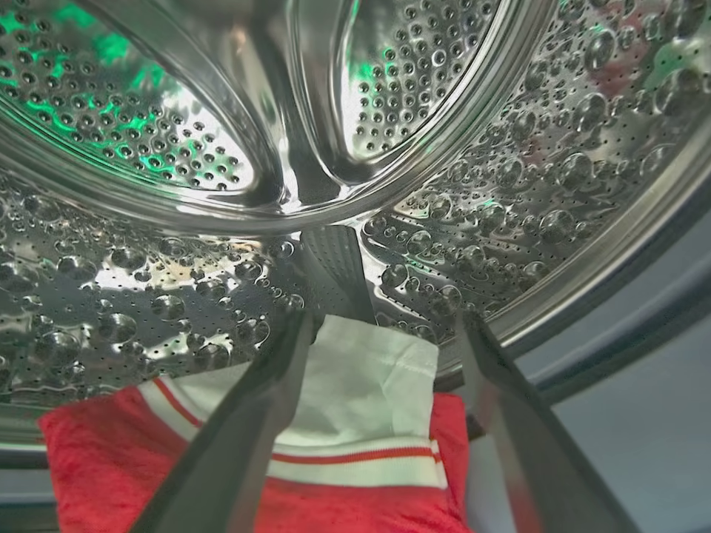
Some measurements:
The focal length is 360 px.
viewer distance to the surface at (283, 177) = 16 inches
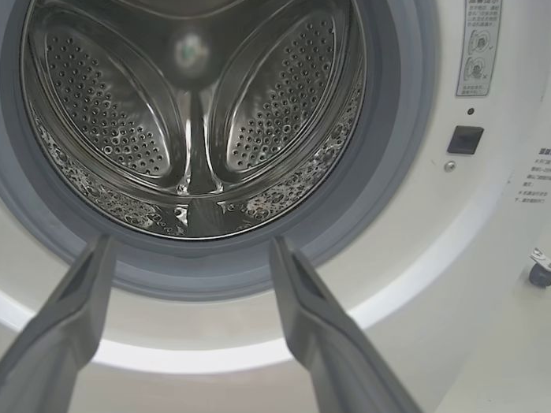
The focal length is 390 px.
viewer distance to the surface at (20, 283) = 12 inches
